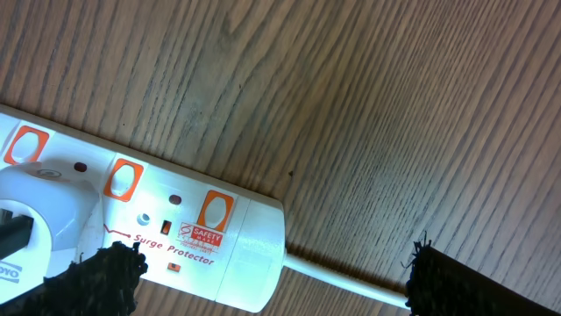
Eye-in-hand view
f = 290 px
Along the gripper's forward direction, how far do the fingertips have left to the white power strip at (207,225) (centimeters)? Tell me briefly. Approx. 5.8 centimetres.
Operator question: is the white power strip at (207,225) to the gripper's left in this view? Yep.
